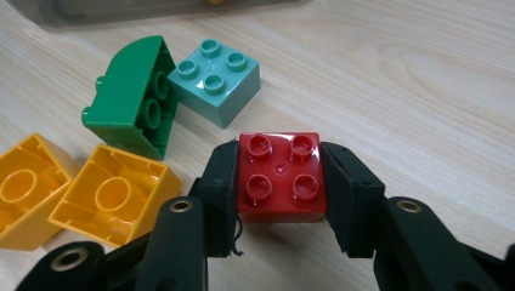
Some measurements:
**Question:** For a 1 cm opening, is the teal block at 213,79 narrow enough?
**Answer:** no

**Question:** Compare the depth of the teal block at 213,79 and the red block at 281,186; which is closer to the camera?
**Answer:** red block

